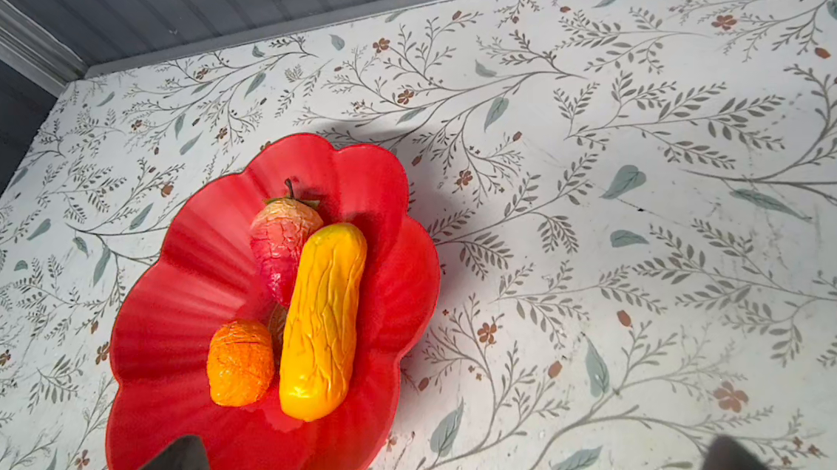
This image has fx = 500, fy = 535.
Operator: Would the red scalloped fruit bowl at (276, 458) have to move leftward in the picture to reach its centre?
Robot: No.
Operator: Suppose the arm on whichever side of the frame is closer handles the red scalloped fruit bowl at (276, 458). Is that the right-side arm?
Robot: No.
